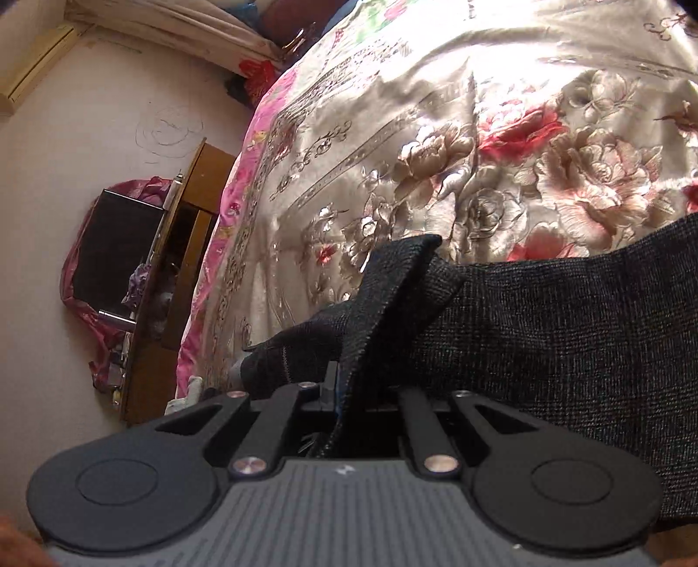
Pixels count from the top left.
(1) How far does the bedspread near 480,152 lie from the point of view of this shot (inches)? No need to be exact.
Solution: 11 in
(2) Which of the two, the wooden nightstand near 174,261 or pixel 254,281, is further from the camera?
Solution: the wooden nightstand near 174,261
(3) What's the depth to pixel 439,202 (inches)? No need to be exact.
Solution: 12 in
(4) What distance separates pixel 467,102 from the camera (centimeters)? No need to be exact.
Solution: 31 cm
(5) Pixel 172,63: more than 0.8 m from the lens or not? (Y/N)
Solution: Y
